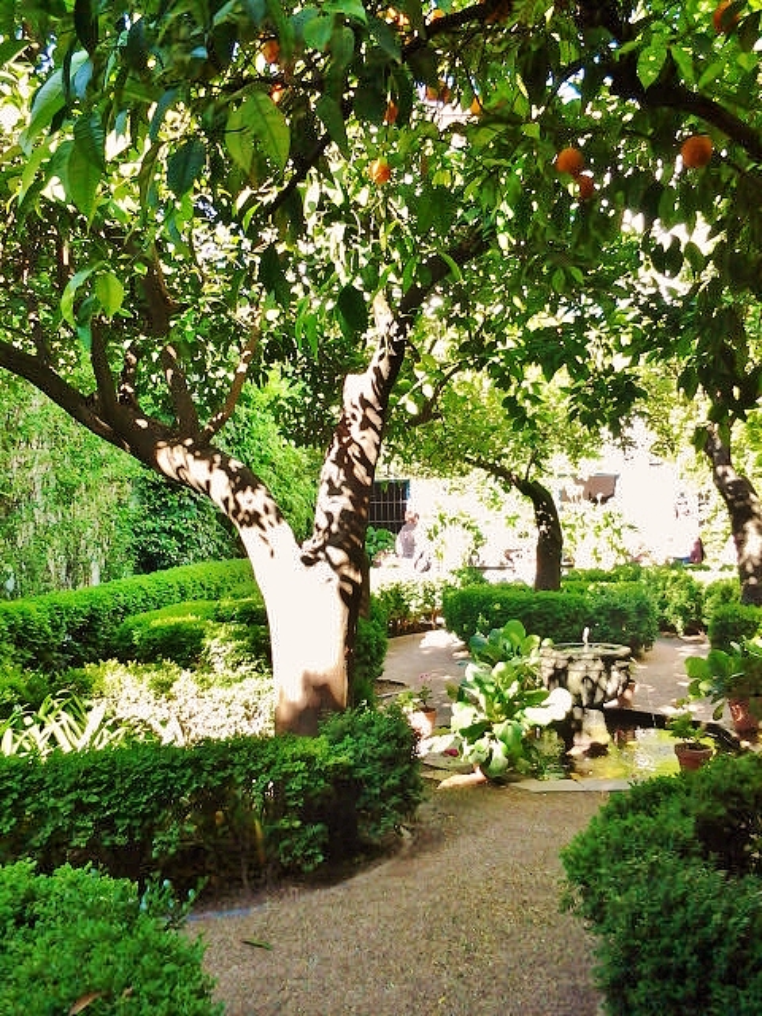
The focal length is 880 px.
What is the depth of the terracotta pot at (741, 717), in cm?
745.7
